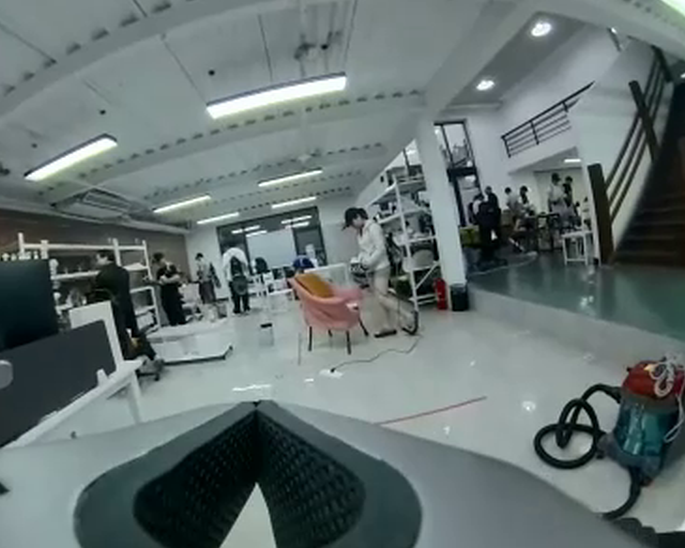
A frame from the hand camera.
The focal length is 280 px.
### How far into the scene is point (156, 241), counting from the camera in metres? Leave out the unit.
4.25

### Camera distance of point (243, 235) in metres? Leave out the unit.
5.08

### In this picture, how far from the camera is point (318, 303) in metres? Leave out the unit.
3.01

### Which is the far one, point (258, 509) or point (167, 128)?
point (167, 128)

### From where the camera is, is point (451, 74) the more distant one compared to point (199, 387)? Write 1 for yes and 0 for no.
1

